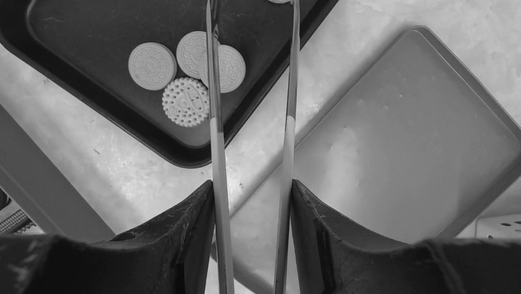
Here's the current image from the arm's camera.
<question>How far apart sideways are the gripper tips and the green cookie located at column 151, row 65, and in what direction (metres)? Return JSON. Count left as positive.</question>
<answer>{"left_m": 0.100}</answer>
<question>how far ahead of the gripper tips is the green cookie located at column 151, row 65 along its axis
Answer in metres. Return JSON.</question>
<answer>{"value_m": 0.145}</answer>
